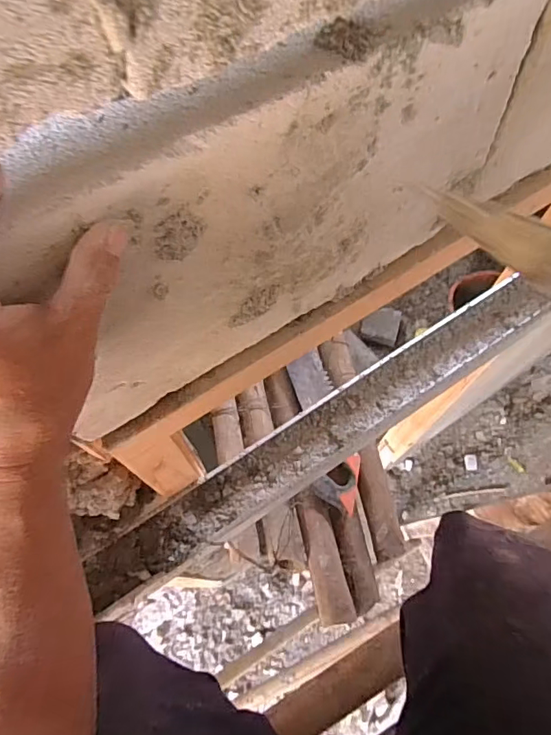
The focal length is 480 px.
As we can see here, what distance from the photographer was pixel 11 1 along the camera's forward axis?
126 mm

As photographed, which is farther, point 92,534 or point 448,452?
point 448,452

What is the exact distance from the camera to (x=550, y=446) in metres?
2.459

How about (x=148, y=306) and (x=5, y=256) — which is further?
(x=148, y=306)

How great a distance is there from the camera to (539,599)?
1.099ft

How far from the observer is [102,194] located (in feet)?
0.662

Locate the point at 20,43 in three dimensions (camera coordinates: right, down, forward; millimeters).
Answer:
(-77, -98, 136)

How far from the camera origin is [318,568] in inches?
29.61

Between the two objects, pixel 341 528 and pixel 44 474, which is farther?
pixel 341 528

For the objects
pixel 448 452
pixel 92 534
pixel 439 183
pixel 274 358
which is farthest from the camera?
pixel 448 452

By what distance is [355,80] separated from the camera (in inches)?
9.24

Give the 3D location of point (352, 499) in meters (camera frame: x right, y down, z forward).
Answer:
(0.121, 0.208, 0.788)

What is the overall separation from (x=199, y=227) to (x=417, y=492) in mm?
2393

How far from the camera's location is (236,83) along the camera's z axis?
225mm

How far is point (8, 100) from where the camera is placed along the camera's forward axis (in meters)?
0.146

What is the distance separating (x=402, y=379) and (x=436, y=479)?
1.970 meters

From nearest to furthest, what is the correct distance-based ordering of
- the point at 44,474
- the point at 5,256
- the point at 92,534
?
1. the point at 5,256
2. the point at 44,474
3. the point at 92,534

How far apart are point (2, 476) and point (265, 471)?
1.320 ft

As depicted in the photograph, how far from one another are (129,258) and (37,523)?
13.8 cm

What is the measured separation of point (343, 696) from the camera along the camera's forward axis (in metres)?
0.645

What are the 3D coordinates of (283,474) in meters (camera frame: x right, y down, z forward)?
(0.008, 0.129, 0.598)

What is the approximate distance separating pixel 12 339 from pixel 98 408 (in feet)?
0.447
